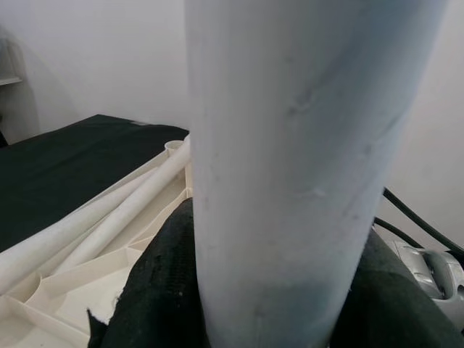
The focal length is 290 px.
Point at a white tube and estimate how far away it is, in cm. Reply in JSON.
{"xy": [138, 201], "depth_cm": 46.5}
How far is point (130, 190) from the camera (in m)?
0.49
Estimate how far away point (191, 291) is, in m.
0.06
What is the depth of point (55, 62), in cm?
87.4
